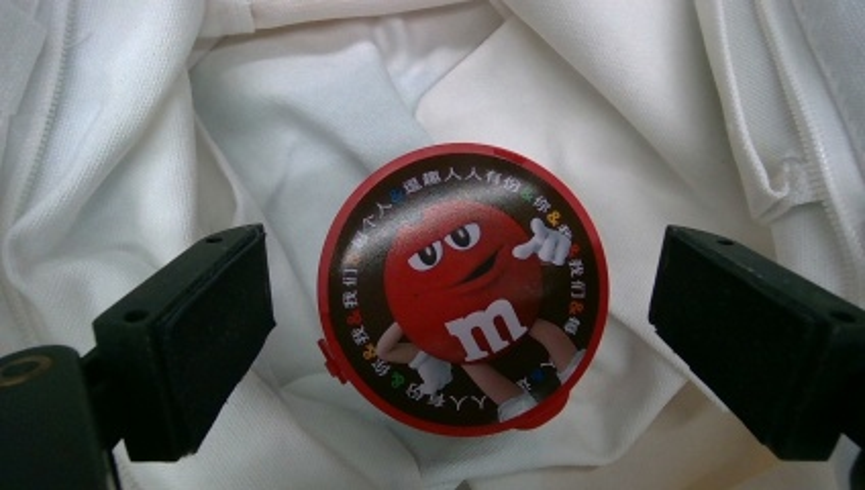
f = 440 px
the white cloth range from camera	14.6cm
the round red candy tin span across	6.3cm
